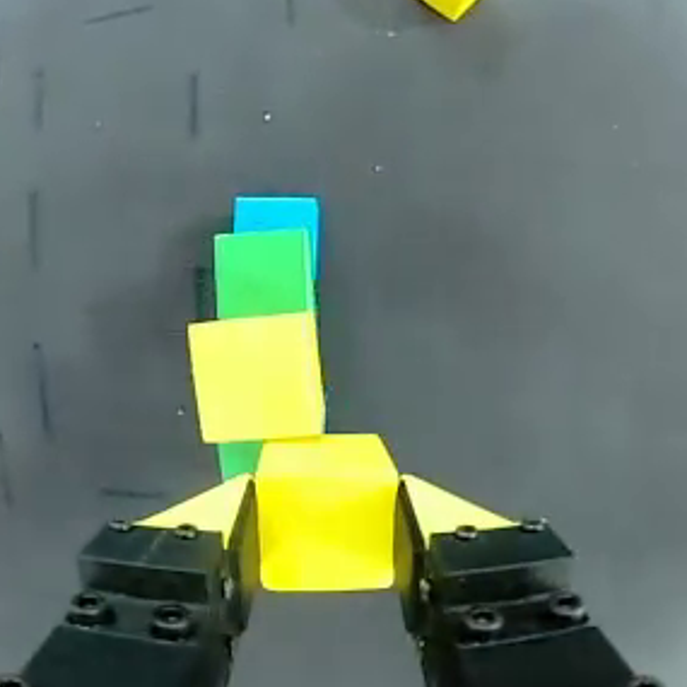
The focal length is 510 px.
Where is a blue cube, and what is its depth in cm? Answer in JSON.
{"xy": [276, 215], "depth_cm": 18.2}
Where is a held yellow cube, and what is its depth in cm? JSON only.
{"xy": [326, 517], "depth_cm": 9.8}
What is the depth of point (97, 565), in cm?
6.5
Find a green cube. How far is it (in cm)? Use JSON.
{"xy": [261, 273], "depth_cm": 15.1}
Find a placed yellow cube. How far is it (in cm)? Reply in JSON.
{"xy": [256, 377], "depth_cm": 12.2}
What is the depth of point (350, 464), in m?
0.107
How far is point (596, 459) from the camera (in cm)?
20.8
